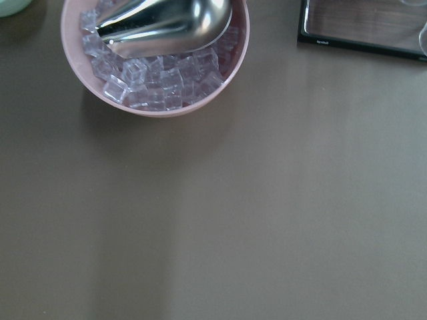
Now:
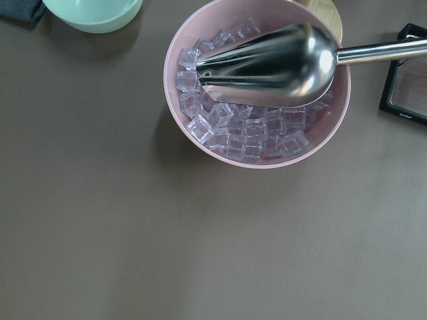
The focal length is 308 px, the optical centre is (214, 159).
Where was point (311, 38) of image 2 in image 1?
out of view
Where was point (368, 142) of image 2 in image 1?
[292, 75]
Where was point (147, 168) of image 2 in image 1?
[80, 141]
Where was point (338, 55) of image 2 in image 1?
out of view
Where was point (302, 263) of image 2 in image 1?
[246, 201]
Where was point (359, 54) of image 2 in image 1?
out of view
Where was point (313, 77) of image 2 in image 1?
[208, 13]
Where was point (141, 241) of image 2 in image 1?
[88, 211]
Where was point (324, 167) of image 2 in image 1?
[253, 107]
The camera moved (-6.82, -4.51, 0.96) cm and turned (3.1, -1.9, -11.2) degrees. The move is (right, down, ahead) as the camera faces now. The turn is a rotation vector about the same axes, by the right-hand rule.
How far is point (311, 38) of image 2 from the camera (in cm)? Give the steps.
Same point in image 1: out of view, so can't triangulate
Estimated depth: about 30.5 cm
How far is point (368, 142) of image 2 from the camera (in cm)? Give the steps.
Same point in image 1: (292, 75)
Lens distortion: small
Corrected for the turn = (292, 75) rotated by (-3.1, 1.9, 11.2) degrees = (315, 109)
Disparity in x = 315 - 368 = -53 px
Pixels from centre = 315 - 214 = 101 px
Depth = (focal length * move right - pixels from centre * move ahead) / disparity = (308 * (-6.82) - 101 * 0.96) / (-53) = (-2100.56 - 96.96) / (-53) = -2197.52 / (-53) = 41.5 cm
